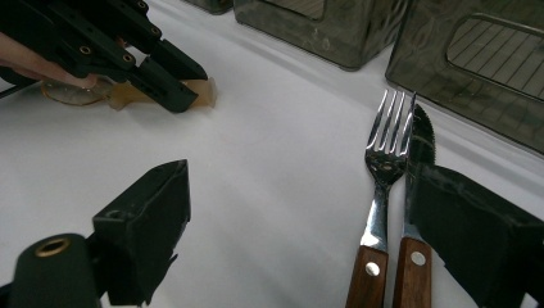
I need to know if pixel x=331, y=200 is closer than 300 mm to the camera. Answer yes or no.
=> Yes.
At what distance from the camera does pixel x=529, y=205 appear, in mm? Leave out the unit.
=> 145
Give the depth of pixel x=212, y=136 relative to the camera. I need it in mm. Leave out the unit.
=> 188
Determine the distance from pixel x=212, y=136 to pixel x=434, y=141. I need it in mm. Leave out the unit.
=> 141
Along the viewing direction, how far away is pixel x=311, y=281, in mm? Leave out the unit.
=> 126
How far is pixel x=154, y=223 from me, looking through this camera, in mm? Leave out the unit.
=> 67
Estimate depth: pixel x=434, y=141. I need it in mm. Leave out the unit.
=> 172
Tell me the distance from the viewpoint to pixel x=250, y=30. I need it in mm. Leave out the unit.
=> 279
